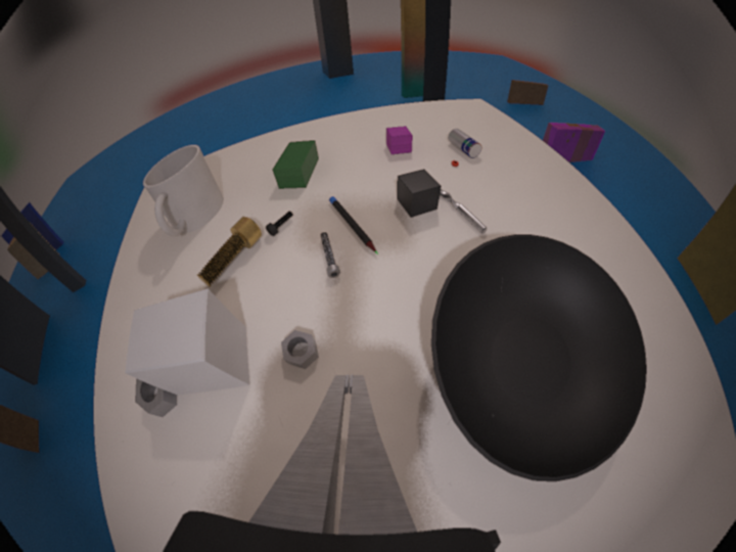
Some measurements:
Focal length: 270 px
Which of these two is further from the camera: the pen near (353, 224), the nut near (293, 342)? The pen.
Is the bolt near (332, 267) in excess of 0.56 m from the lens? Nope.
